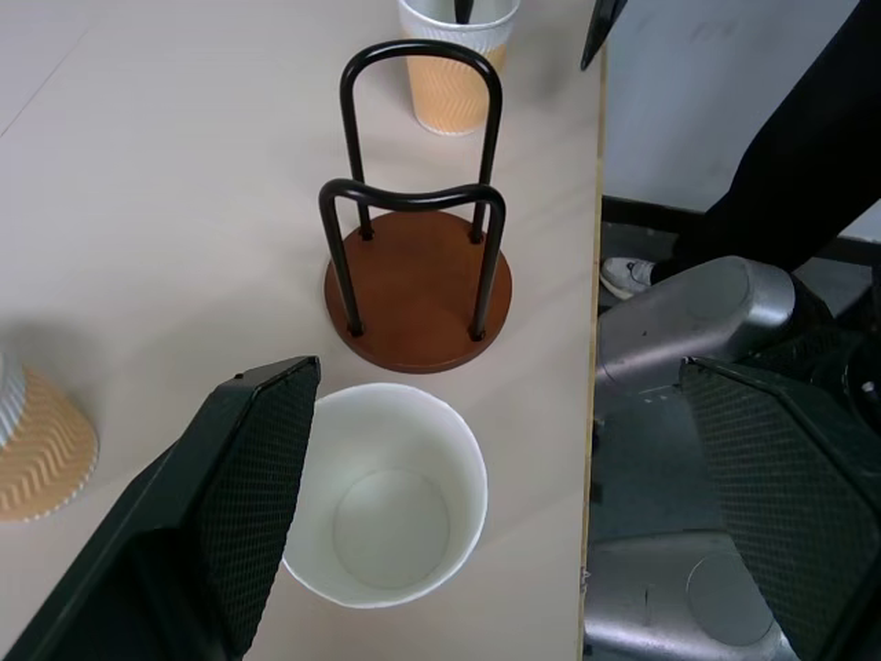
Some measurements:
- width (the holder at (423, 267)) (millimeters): 69
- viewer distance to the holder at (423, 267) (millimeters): 311
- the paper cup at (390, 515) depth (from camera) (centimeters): 25
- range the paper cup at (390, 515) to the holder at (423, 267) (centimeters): 14
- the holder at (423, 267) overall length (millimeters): 155
